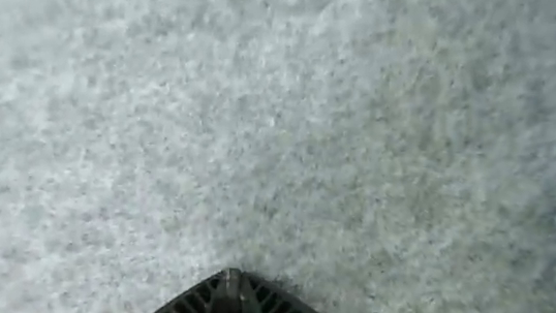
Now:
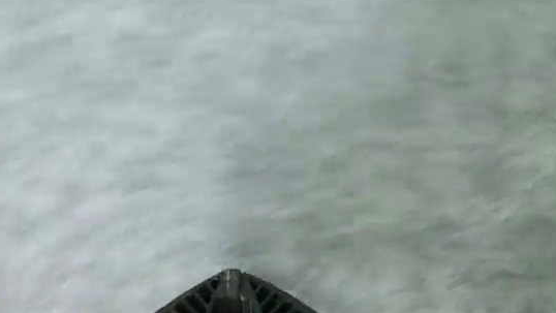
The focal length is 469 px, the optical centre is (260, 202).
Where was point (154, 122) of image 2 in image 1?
[79, 181]
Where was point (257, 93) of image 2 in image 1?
[177, 143]
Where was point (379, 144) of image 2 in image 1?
[305, 181]
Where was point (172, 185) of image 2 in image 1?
[102, 242]
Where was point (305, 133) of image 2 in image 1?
[229, 178]
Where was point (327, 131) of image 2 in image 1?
[251, 174]
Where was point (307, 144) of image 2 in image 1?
[233, 188]
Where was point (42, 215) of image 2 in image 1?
out of view
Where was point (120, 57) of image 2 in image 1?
[40, 121]
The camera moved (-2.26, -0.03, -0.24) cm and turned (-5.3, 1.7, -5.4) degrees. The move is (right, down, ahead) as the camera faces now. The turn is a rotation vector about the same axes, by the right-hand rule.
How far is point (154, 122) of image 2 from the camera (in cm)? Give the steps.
In image 1: (79, 181)
Lens distortion: small
Without the rotation = (79, 181) rotated by (5.3, -1.7, 5.4) degrees = (66, 119)
Disparity in x = 66 - 154 = -88 px
Pixels from centre = 66 - 260 = -194 px
Depth = (focal length * move right - pixels from centre * move ahead) / disparity = (469 * (-2.26) - (-194) * (-0.24)) / (-88) = (-1059.94 - 46.56) / (-88) = -1106.5 / (-88) = 12.6 cm
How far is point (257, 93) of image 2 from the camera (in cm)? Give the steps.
In image 1: (177, 143)
Lens distortion: small
Without the rotation = (177, 143) rotated by (5.3, -1.7, 5.4) degrees = (169, 89)
Disparity in x = 169 - 257 = -88 px
Pixels from centre = 169 - 260 = -91 px
Depth = (focal length * move right - pixels from centre * move ahead) / disparity = (469 * (-2.26) - (-91) * (-0.24)) / (-88) = (-1059.94 - 21.84) / (-88) = -1081.78 / (-88) = 12.3 cm
